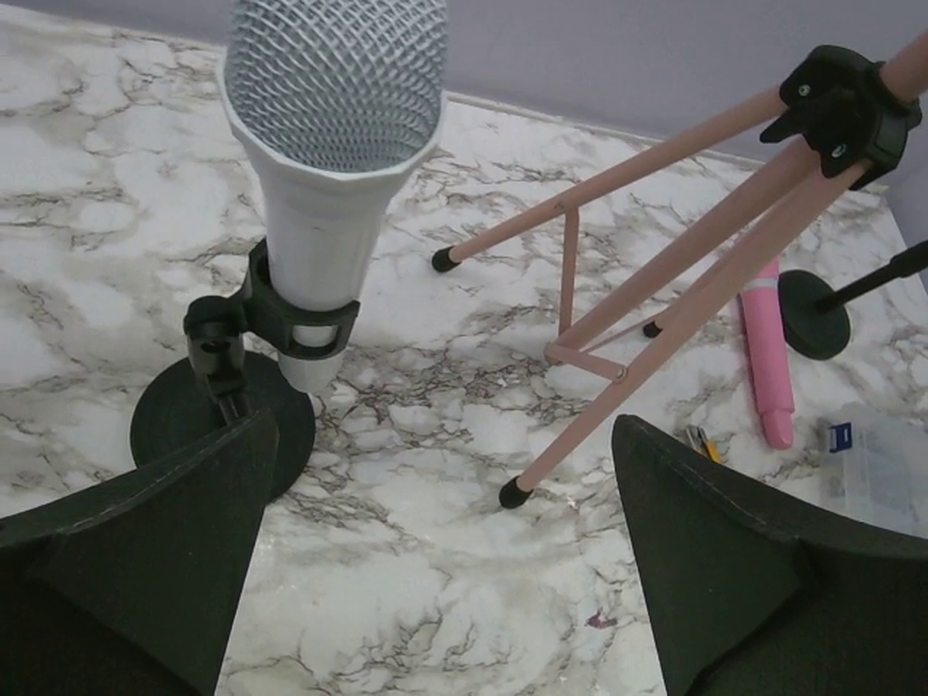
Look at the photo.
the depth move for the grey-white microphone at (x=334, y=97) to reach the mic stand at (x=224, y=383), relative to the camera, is farther
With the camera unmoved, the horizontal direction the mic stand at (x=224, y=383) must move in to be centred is right.
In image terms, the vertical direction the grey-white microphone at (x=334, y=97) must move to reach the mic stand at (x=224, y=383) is down.
